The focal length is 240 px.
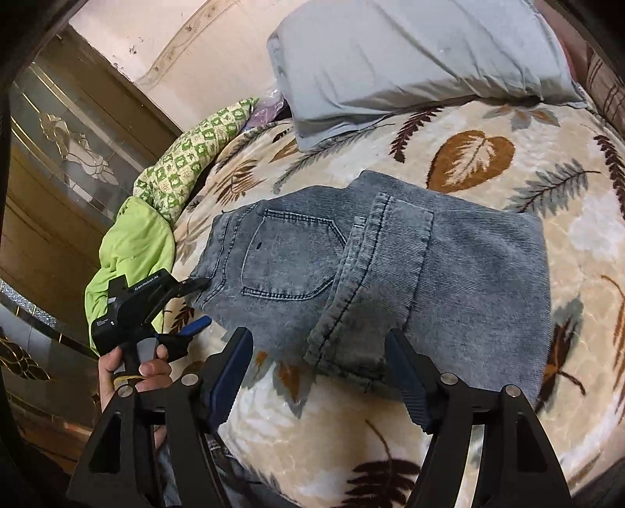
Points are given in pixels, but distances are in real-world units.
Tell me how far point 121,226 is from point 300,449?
0.683 metres

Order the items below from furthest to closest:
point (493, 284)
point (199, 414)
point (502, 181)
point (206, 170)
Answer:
point (206, 170) > point (502, 181) > point (493, 284) > point (199, 414)

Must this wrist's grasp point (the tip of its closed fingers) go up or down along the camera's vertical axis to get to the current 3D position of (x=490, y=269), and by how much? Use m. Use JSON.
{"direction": "up", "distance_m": 0.036}

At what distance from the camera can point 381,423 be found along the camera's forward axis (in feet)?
0.566

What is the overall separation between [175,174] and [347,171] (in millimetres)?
513

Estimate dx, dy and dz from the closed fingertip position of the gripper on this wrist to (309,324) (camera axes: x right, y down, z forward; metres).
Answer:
(-0.009, 0.020, 0.107)

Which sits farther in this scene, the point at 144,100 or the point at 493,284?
the point at 144,100

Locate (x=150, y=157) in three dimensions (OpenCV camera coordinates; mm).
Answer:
(-764, -506, 824)

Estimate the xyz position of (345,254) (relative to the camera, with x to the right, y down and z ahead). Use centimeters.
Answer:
(2.9, -1.5, 25.0)

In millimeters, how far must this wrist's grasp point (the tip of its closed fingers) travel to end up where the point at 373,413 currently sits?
114

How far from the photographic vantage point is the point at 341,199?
277mm

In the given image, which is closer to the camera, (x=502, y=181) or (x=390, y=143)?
(x=502, y=181)

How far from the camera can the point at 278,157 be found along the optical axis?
0.514 m

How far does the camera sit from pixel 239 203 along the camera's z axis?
19.12 inches

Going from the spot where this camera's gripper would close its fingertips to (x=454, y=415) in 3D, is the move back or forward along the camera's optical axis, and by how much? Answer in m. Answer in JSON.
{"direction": "back", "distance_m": 0.073}

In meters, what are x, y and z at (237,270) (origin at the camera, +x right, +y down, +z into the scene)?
(-0.108, 0.002, 0.314)

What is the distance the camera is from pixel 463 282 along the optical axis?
0.182 meters

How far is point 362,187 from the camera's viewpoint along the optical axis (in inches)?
10.64

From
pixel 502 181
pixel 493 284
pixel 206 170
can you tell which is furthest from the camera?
pixel 206 170

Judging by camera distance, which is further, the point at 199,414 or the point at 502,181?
the point at 502,181

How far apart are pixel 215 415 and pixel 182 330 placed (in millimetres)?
297

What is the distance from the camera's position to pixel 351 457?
0.167m

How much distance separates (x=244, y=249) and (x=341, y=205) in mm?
141

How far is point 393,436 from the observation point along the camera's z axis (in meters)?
0.161

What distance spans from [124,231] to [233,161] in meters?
0.359

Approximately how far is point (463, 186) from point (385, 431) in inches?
11.26

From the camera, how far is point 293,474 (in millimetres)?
182
